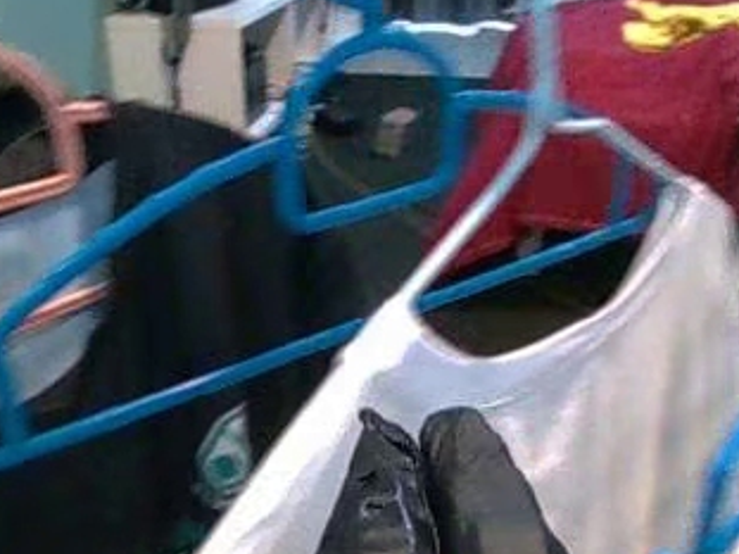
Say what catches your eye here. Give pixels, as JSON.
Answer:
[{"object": "red shirt", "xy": [638, 60]}]

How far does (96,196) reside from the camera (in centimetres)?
40.9

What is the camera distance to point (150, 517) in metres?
0.46

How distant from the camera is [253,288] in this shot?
461 mm

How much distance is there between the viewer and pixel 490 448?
9.0 cm

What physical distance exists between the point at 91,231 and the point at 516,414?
0.20m

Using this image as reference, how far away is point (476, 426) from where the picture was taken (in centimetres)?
9.4

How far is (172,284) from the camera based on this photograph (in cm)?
43.1

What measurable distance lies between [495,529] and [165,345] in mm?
375

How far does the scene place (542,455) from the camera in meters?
0.34

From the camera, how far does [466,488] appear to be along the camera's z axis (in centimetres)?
8.4

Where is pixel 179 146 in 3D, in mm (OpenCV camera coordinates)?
(-85, -58, 433)

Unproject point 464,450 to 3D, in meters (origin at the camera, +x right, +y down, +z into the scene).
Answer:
(0.009, 0.016, 0.089)
